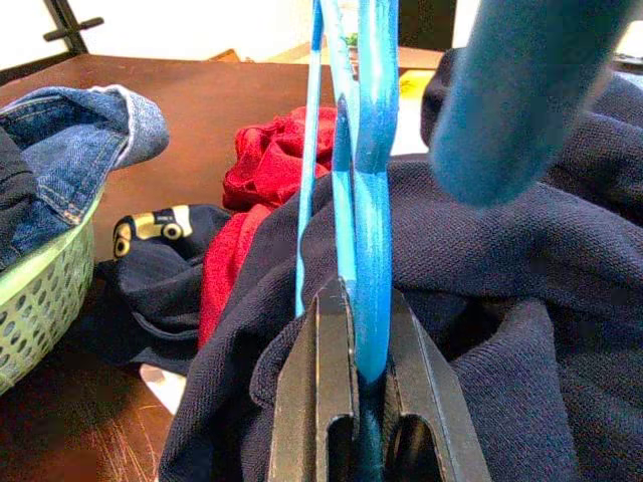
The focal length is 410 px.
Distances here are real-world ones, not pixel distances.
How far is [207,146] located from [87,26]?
2.363 feet

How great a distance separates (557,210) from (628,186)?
5.5 cm

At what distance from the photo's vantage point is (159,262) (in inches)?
9.69

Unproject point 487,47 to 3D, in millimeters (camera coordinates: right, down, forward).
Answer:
(25, -29, 62)

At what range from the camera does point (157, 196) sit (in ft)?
1.23

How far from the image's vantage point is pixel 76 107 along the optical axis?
22.1 centimetres

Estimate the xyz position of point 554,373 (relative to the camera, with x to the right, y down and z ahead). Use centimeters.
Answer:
(5.7, 3.4, 10.0)

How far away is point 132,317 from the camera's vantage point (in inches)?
9.13

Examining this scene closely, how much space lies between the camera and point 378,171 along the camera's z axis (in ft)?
0.23

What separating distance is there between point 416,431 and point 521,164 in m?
0.05

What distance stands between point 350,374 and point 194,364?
71mm

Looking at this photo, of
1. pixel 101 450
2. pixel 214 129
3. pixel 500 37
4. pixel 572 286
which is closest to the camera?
pixel 500 37

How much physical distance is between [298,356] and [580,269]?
8.8 centimetres

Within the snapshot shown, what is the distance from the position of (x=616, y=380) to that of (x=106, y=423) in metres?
0.21

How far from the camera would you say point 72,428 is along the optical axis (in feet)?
0.65

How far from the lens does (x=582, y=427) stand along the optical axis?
0.10 metres

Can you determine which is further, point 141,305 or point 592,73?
point 141,305

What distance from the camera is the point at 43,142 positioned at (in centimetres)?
21.4

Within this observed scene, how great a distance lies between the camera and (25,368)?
0.690 ft

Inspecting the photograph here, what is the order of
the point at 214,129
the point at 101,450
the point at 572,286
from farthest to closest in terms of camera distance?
1. the point at 214,129
2. the point at 101,450
3. the point at 572,286

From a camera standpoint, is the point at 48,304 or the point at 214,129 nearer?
the point at 48,304

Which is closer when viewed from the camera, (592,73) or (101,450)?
(592,73)

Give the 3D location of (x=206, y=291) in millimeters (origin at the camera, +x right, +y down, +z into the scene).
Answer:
(-58, 28, 205)
